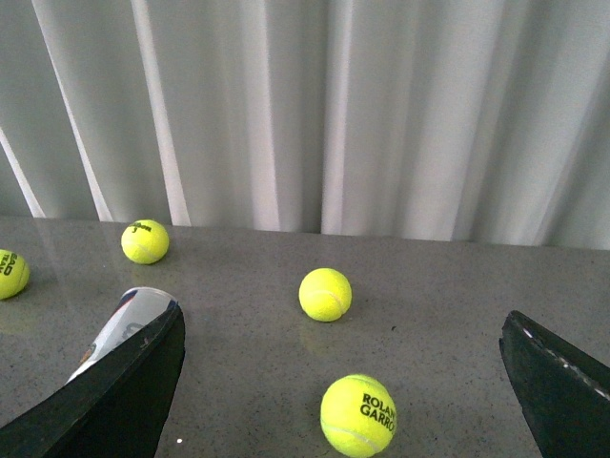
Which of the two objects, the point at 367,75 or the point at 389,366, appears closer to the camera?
the point at 389,366

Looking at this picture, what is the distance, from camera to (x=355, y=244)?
663 millimetres

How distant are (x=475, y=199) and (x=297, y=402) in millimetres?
480

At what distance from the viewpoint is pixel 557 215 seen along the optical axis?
660 millimetres

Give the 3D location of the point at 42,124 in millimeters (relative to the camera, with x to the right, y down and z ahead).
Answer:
(-446, -185, 638)

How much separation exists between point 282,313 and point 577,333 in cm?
38.0

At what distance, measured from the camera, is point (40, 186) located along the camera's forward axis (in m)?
0.687

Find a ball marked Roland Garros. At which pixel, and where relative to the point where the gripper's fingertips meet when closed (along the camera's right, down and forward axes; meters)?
(359, 415), offset (0.036, 0.123, 0.203)

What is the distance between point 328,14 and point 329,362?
46.2cm

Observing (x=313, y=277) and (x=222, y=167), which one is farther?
(x=222, y=167)

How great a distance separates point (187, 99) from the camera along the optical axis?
0.582m

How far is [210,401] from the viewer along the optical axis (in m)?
0.385

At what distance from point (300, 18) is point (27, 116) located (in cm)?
48.0

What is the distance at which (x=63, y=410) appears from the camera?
64 millimetres

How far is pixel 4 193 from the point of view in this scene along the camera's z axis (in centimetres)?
72.2

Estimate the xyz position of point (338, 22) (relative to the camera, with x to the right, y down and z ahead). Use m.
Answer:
(0.045, -0.286, 0.511)

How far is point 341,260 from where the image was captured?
62.1 cm

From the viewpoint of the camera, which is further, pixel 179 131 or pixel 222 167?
pixel 222 167
